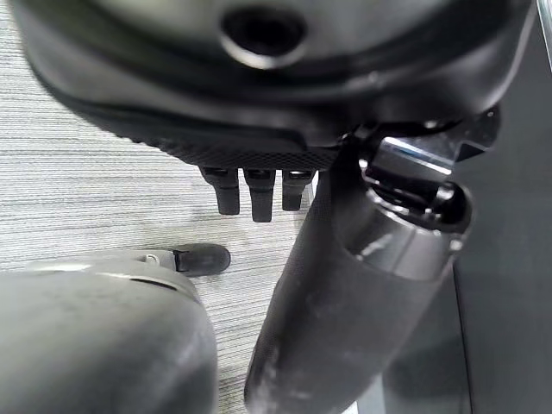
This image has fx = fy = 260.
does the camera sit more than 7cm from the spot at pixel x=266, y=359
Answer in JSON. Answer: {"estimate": true}
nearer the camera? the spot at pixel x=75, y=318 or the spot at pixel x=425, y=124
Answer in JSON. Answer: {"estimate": "spot at pixel x=425, y=124"}
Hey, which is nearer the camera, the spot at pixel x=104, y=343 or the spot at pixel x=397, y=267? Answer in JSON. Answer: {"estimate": "spot at pixel x=397, y=267"}
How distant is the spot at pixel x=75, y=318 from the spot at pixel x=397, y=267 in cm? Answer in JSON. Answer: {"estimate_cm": 11.7}
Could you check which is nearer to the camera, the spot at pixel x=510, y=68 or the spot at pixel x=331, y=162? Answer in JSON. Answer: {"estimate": "spot at pixel x=510, y=68"}
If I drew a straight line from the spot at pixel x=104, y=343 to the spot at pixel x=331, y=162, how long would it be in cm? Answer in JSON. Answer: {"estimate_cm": 11.6}
